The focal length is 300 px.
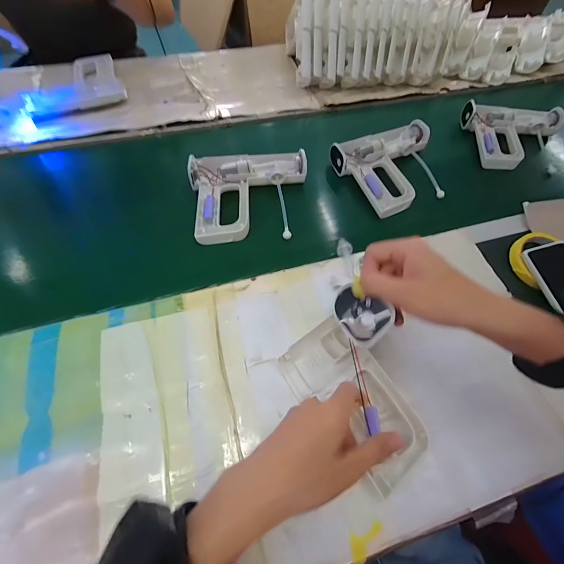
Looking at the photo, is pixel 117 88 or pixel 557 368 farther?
pixel 117 88

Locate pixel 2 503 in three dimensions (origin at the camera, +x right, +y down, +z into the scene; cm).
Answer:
(-28.2, 22.4, 33.0)

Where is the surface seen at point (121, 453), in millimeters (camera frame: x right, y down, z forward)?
(-176, 187, 350)

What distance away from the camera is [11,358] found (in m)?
0.401

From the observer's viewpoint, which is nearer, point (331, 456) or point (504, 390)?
point (331, 456)

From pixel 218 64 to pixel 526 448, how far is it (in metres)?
1.061

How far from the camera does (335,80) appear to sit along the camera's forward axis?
0.742 metres

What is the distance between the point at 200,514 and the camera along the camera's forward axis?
219 millimetres

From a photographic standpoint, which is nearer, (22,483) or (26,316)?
(22,483)

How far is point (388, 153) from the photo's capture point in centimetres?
61.2

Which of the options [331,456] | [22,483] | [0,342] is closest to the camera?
[331,456]

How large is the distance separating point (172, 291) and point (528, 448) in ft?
3.676

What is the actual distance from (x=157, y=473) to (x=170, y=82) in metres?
0.852

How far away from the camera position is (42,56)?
858 millimetres

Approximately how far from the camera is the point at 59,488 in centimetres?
33.5

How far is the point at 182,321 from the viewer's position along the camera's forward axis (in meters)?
0.424

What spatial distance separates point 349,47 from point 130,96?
558 mm

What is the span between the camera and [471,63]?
2.697 feet

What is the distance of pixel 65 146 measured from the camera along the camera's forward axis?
644 mm

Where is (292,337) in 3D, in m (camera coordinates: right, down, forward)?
(0.015, 0.073, 0.414)

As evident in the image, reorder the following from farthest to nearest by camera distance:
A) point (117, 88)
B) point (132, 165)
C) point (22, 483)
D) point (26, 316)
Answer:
point (26, 316) > point (132, 165) > point (117, 88) > point (22, 483)

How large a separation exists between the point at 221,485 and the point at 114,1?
3.099 feet

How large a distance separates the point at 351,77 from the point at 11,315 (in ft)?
4.570
